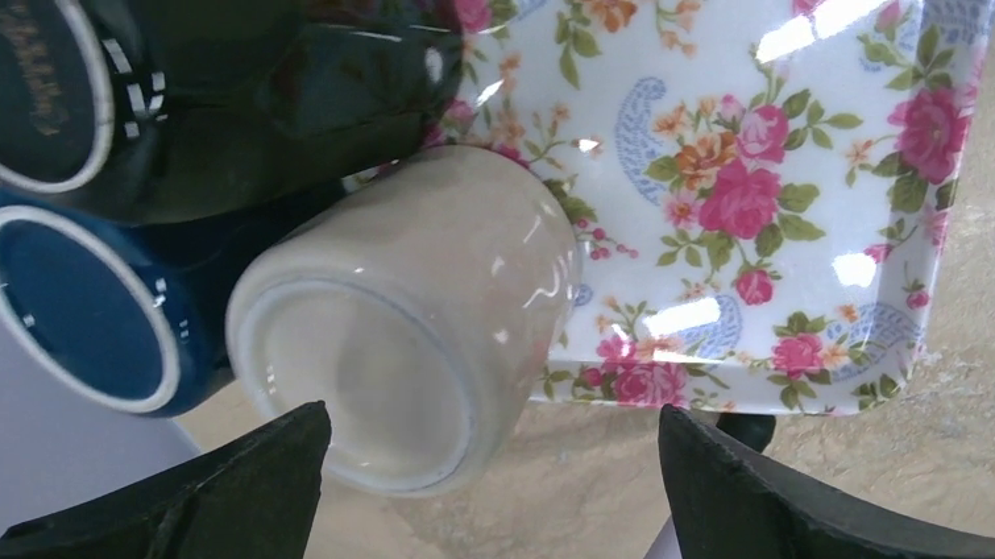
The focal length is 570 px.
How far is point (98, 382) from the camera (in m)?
0.183
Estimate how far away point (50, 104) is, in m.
0.098
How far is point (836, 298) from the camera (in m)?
0.188
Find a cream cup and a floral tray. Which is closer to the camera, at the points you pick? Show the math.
Cream cup: pixel (405, 343), depth ≈ 13.6 cm
Floral tray: pixel (774, 198), depth ≈ 17.9 cm
Compare the depths: 13.6 < 17.9
Closer to the camera: cream cup
